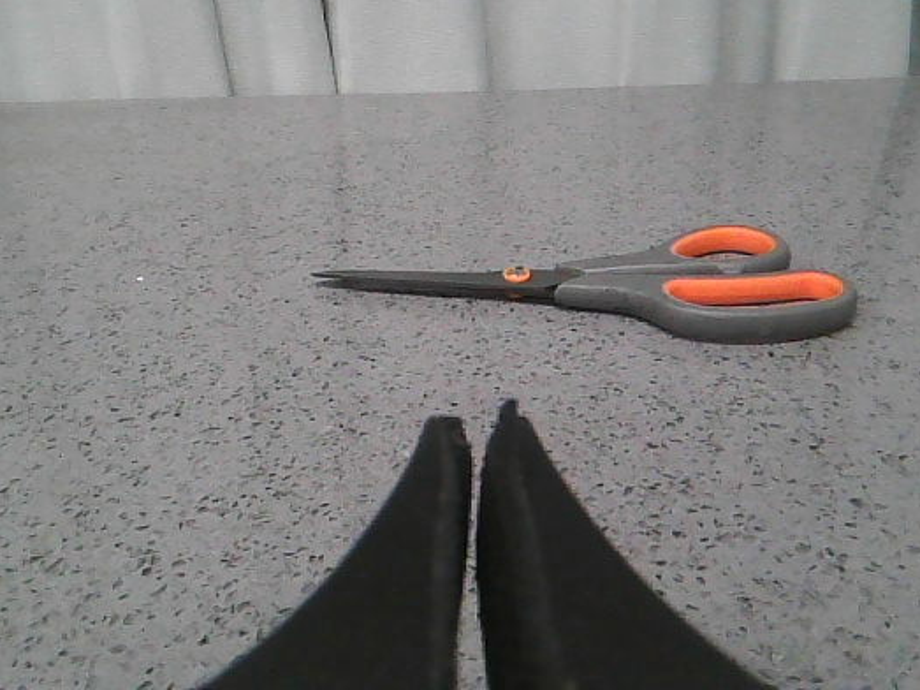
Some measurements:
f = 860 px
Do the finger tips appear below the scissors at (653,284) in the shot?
Yes.
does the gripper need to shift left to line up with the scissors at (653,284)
No.
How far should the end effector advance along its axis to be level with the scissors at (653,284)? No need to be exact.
19 cm.
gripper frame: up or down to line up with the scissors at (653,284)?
Down.
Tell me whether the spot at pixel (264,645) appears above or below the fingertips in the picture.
Below.
